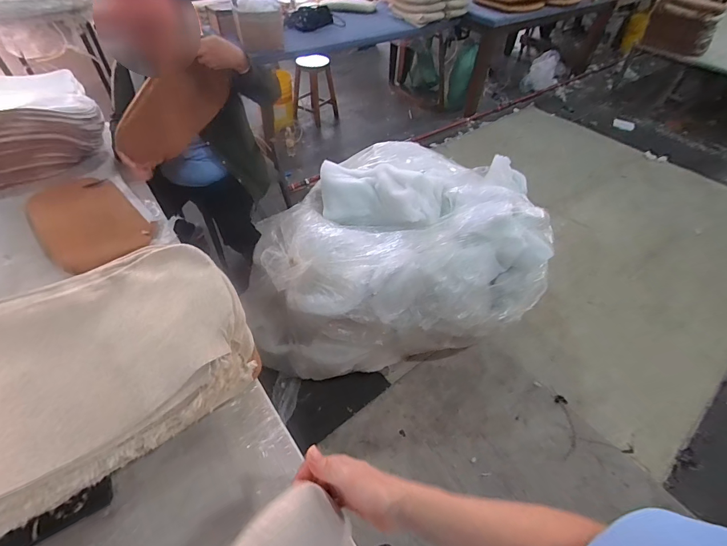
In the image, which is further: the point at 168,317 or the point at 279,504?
the point at 168,317

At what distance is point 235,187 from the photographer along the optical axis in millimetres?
1541

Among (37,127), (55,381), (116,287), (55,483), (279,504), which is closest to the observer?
(279,504)

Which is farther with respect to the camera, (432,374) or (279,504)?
(432,374)

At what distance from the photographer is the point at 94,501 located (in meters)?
0.598

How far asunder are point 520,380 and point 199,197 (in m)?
1.632

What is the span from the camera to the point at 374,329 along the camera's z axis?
4.054 feet

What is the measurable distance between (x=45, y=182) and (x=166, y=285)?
3.228 ft

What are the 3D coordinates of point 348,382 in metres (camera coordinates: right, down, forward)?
(-0.058, 0.438, 1.432)

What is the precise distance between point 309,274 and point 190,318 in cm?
67.9

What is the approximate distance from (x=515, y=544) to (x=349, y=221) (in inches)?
52.50

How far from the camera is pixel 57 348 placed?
561mm

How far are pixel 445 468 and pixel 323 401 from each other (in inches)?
20.36

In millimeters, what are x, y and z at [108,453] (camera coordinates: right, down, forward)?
(-365, 257, 513)

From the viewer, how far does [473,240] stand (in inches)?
50.47

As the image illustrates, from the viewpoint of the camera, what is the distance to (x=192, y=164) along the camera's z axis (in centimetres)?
145.9

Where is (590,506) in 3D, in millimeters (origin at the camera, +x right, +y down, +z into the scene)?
(781, 803, 1237)

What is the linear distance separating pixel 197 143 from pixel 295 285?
73.2 centimetres

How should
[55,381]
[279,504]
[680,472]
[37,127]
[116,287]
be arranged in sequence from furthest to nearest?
[680,472] → [37,127] → [116,287] → [55,381] → [279,504]

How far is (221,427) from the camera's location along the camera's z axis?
67.6cm

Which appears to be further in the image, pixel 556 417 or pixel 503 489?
pixel 556 417

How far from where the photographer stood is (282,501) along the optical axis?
0.403m

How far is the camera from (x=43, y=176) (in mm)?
1182
